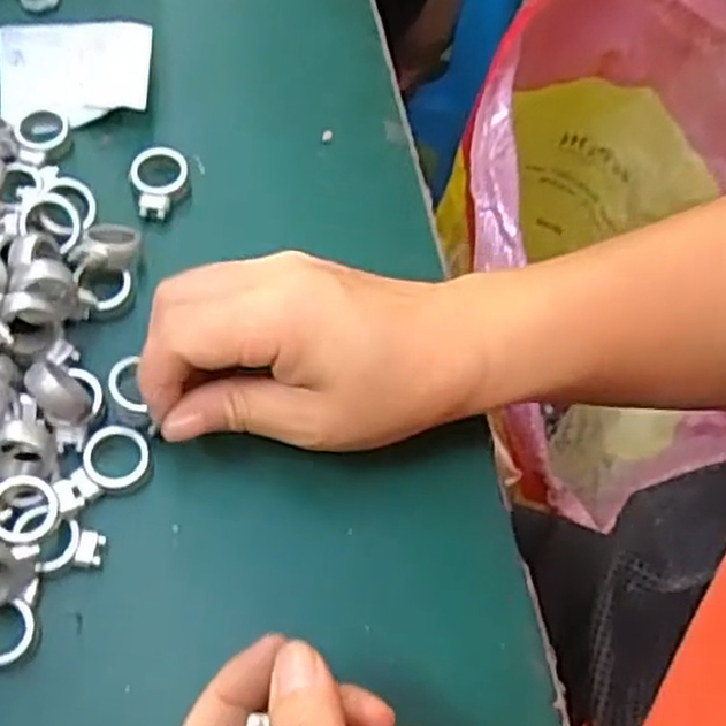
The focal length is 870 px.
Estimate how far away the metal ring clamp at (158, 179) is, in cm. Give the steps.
Edge pixels: (158, 146), (158, 222)
Real span ≈ 3.4 cm
Span in pixels = 222 − 146 = 76 px
Depth = focal length × real span / span in pixels = 870 × 3.4 / 76 = 38.9 cm
